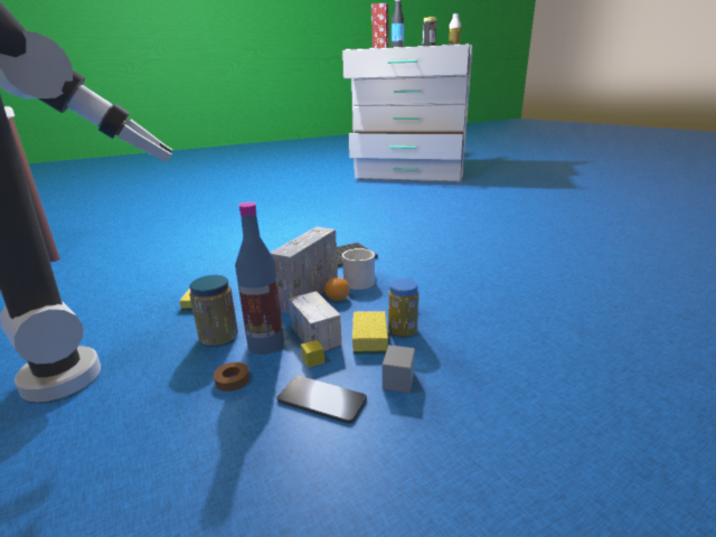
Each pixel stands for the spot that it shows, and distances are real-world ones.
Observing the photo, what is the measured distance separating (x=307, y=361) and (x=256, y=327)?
12.1 centimetres

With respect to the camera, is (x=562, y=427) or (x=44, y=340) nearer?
(x=562, y=427)

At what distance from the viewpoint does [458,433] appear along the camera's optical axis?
0.653 metres

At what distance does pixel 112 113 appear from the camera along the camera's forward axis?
0.755 meters

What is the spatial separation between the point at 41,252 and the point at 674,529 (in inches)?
38.68

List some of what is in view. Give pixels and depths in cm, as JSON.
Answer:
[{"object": "bottle", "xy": [257, 288], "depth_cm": 79.6}, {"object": "mug", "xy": [359, 270], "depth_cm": 109.1}, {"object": "box", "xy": [316, 320], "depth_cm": 83.0}, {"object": "block", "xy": [398, 368], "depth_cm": 72.3}]

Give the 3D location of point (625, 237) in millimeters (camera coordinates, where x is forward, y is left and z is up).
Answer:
(1414, -895, 103)

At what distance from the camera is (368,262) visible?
1092 millimetres

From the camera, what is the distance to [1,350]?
35.15 inches

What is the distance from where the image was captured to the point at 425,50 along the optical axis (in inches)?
74.38

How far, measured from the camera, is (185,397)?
74.4cm

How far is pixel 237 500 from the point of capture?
557 millimetres

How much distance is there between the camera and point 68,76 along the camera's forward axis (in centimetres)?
71.0

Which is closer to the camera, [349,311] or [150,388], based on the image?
[150,388]

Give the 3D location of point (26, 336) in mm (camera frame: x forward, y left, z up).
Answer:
(691, 541, -110)

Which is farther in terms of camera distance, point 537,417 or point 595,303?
point 595,303

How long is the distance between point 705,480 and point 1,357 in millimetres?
1240

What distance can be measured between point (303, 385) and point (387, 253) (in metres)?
0.667
